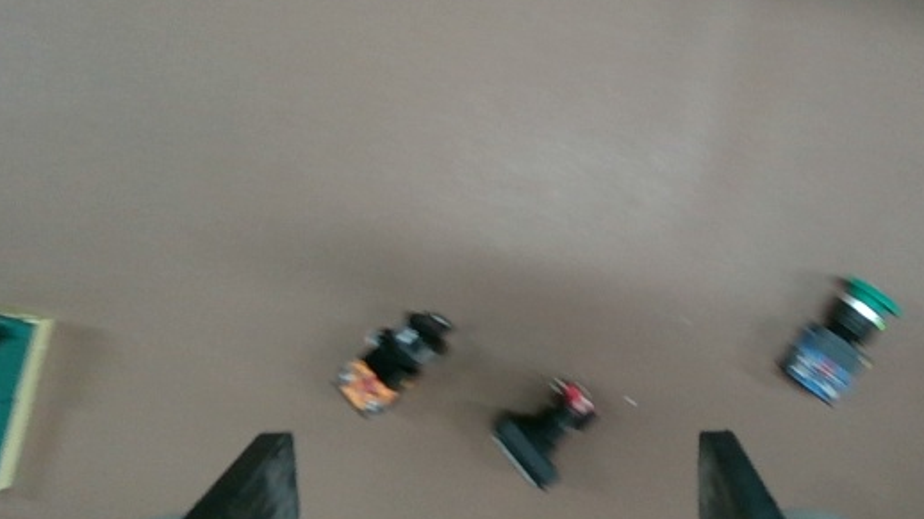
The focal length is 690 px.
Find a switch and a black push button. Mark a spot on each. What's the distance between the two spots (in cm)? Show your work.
Switch: pixel (0, 402), depth ≈ 45.2 cm
Black push button: pixel (548, 430), depth ≈ 45.0 cm
Difference in the image plane ≈ 36.2 cm
Depth difference = 45.2 - 45.0 = 0.2 cm
Straight-line distance = sqrt(difference in the image plane^2 + depth difference^2) = sqrt(36.2^2 + 0.2^2) = 36.2 cm
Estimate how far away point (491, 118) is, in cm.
47.6
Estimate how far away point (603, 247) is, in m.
0.47
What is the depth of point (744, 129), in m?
0.47
